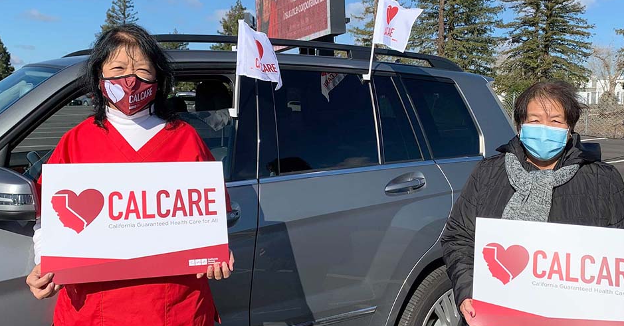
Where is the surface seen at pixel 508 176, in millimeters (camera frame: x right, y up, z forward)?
(759, -52, 2152)

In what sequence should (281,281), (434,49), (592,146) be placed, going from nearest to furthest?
(592,146), (281,281), (434,49)

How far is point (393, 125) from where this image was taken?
328 cm

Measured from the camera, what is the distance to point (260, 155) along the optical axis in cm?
272

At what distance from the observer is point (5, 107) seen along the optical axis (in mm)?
2261

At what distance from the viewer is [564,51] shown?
39.6m

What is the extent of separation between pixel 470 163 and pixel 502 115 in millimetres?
540

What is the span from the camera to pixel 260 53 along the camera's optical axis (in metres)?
2.70

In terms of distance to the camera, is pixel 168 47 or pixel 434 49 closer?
pixel 168 47

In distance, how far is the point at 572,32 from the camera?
39.2 metres

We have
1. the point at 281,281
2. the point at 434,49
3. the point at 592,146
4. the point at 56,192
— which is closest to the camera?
the point at 56,192

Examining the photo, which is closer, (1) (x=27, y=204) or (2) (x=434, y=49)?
(1) (x=27, y=204)

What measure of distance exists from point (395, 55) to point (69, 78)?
211 centimetres

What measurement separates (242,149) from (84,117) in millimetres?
731

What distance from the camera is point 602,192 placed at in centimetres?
203

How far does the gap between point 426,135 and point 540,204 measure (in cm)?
137

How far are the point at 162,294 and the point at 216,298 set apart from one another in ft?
2.01

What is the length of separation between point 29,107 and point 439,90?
7.80 feet

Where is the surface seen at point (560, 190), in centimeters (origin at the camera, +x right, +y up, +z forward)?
(92, -10, 205)

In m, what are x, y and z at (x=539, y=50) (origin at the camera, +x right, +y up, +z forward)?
(16.11, 7.96, 39.47)

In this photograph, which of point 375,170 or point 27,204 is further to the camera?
point 375,170

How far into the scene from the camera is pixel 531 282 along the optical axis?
191cm

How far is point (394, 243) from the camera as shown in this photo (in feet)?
9.77
